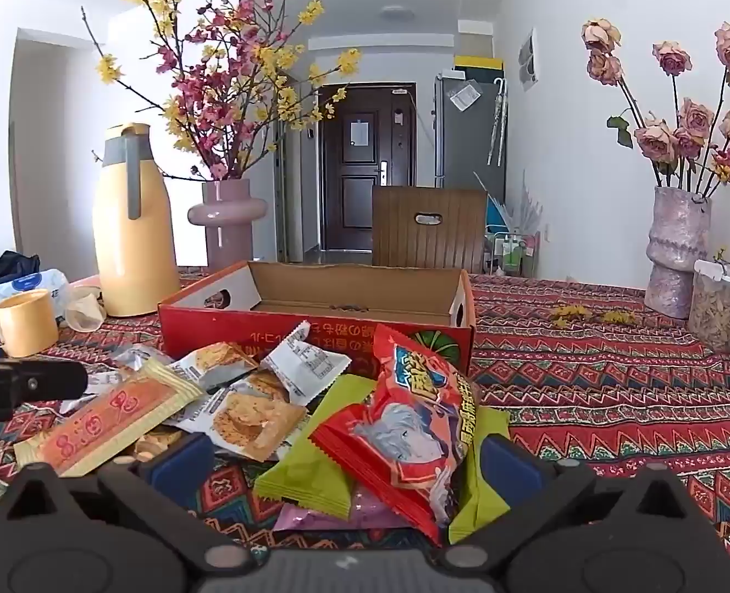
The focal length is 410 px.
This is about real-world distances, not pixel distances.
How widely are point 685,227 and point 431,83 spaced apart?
14.400 feet

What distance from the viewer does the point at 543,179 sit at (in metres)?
1.996

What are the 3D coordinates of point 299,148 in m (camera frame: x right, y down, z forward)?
(-0.662, -1.543, 4.012)

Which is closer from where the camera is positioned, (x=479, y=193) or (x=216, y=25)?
(x=216, y=25)

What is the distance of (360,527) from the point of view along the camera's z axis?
8.16 inches

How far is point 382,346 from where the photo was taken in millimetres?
309

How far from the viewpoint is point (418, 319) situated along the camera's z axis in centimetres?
55.9

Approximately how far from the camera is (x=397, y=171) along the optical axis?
4.825 metres

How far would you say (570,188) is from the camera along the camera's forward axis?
158.9 centimetres

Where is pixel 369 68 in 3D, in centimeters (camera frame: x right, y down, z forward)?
(7.3, -270.6, 430.7)

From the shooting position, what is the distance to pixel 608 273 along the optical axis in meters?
1.206

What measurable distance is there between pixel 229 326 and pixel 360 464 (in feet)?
0.761

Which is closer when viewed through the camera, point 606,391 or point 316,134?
point 606,391

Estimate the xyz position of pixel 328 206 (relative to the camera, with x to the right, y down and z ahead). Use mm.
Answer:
(-437, -1112, 4971)

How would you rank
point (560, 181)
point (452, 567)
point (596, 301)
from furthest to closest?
point (560, 181) → point (596, 301) → point (452, 567)

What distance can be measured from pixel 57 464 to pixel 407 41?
4843mm

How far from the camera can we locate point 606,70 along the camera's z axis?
54.4cm

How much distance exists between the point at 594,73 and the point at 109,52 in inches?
149.37

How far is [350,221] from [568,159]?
140.70 inches

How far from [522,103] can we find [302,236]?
99.36 inches

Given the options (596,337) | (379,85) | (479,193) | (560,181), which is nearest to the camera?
(596,337)

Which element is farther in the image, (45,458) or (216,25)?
(216,25)

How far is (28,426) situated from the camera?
27.2 centimetres
